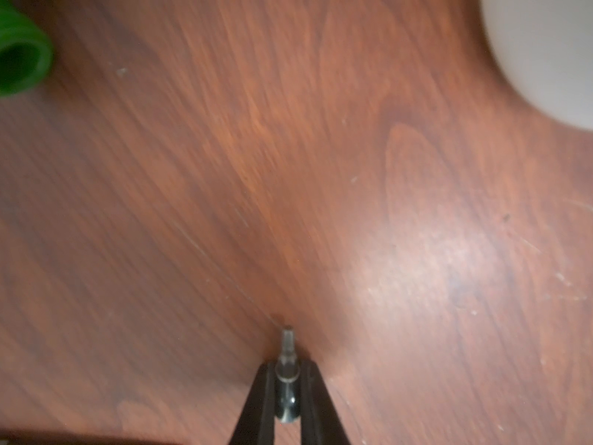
Query: Which is the far one, point 544,405 or the reddish-brown desktop at 208,193?
Result: point 544,405
Query: Under 3 cm from the camera, point 524,154? (yes/no)
Result: no
Query: Quick one: depth of point 112,360 (cm)? Round it. Digits only.
Result: 9
